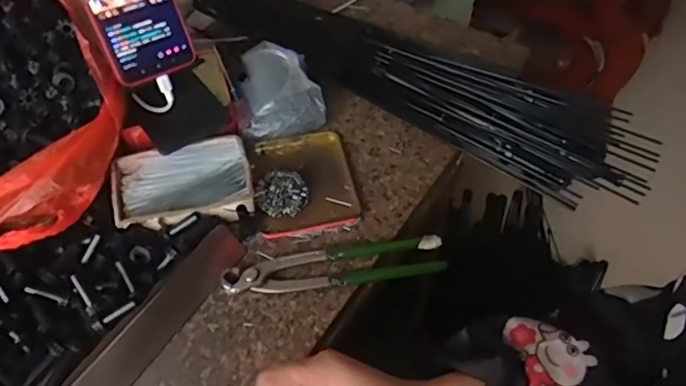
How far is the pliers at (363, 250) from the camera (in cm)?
49.2
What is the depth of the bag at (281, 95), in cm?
60.1
